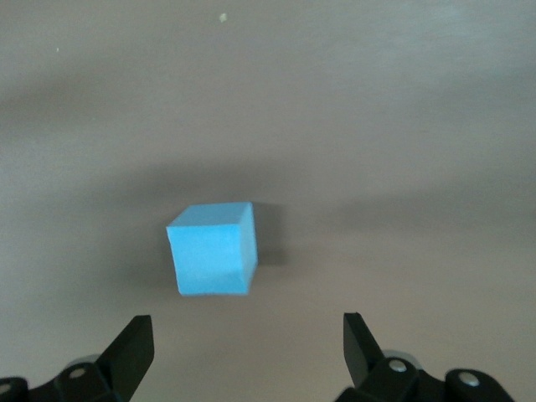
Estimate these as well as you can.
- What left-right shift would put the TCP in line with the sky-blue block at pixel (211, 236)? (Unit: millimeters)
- 32 mm left
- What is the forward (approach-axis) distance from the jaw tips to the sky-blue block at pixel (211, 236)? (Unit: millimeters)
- 83 mm
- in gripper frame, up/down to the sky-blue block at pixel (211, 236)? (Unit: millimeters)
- 25 mm up
